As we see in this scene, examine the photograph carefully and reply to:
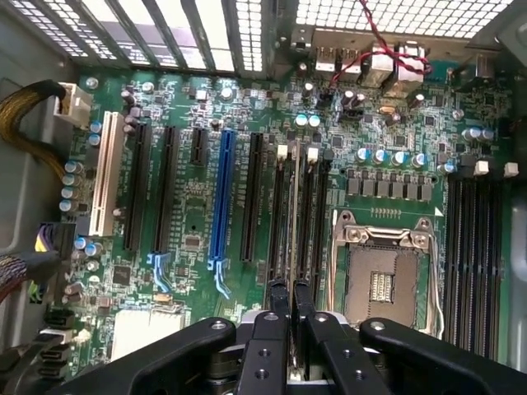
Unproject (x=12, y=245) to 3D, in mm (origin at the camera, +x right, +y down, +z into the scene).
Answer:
(-155, 28, 199)

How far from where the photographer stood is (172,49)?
0.687ft

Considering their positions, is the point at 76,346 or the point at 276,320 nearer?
the point at 276,320

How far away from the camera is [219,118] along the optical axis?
23.7 cm

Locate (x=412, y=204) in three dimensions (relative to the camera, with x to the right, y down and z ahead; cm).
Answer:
(10.7, 0.2, 23.1)

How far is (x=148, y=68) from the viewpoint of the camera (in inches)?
9.37

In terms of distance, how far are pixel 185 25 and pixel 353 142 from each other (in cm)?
13.4

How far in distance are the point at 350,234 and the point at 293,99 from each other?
106 millimetres

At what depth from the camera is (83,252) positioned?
0.22 m

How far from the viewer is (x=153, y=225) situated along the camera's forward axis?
22.2 centimetres

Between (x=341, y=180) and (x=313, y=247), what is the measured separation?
0.05m

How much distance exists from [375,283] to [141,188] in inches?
6.92

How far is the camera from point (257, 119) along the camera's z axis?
0.24m

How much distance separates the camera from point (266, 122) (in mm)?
236

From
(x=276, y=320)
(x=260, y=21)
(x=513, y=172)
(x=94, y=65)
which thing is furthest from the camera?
(x=94, y=65)

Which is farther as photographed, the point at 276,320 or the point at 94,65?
the point at 94,65

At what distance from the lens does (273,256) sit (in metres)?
0.23
